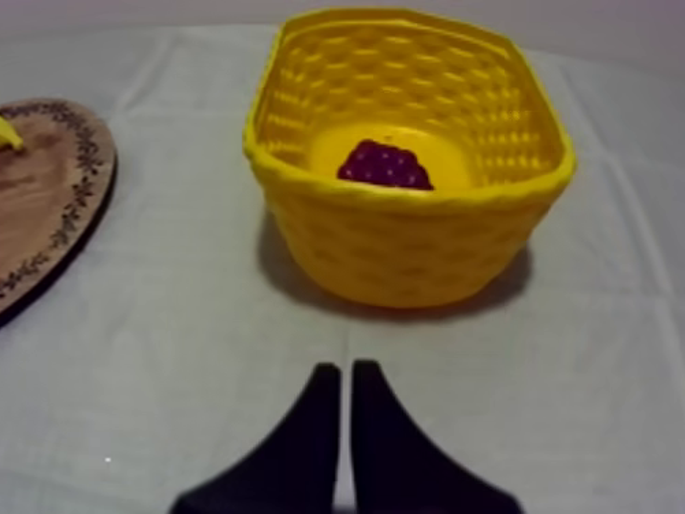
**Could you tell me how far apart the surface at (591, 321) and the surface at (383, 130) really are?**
~23.1 cm

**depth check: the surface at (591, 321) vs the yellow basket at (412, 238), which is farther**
the surface at (591, 321)

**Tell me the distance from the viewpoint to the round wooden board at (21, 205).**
~37.8 cm

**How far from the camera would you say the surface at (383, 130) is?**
~43.6 cm

